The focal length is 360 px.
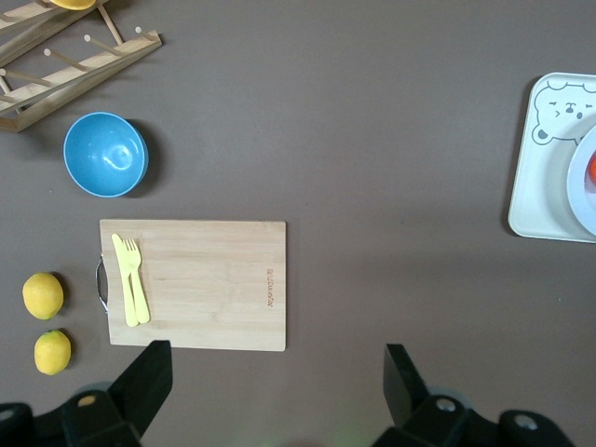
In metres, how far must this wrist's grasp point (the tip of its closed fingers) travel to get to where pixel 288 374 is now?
0.557

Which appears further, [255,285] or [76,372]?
[76,372]

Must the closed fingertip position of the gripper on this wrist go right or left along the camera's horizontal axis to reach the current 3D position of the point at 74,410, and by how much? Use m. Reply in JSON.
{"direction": "left", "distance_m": 0.053}

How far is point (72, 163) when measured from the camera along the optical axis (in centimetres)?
57.9

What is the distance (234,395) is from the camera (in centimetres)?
68.9

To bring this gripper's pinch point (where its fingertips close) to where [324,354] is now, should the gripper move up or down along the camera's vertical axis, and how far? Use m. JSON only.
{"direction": "down", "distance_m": 0.173}

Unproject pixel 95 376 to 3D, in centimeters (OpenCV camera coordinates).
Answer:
(-39.9, 29.0, 69.5)

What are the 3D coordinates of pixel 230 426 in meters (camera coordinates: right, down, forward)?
(-0.138, 0.390, 0.701)

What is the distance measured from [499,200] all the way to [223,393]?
2.011ft

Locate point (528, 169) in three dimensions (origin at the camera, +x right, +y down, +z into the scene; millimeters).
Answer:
(380, -98, 597)

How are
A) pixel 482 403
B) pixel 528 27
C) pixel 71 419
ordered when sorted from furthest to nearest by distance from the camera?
pixel 482 403, pixel 528 27, pixel 71 419

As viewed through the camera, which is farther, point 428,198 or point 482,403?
point 482,403

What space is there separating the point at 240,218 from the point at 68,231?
318mm

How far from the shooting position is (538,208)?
1.989ft

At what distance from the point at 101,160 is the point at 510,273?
0.734 metres

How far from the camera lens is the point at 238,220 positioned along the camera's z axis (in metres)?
0.634

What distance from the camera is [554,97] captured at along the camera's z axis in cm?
57.9

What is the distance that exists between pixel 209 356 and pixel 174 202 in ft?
0.965

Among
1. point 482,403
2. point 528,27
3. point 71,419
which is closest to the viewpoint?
point 71,419

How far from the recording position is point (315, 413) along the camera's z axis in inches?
27.15

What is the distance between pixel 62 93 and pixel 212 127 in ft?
0.820

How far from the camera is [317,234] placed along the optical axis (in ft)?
2.078

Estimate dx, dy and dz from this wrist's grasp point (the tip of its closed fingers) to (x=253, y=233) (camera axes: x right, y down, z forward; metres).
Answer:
(-0.071, -0.052, 0.460)

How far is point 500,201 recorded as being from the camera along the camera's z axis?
2.007ft

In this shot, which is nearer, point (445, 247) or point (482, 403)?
point (445, 247)

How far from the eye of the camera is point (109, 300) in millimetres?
659
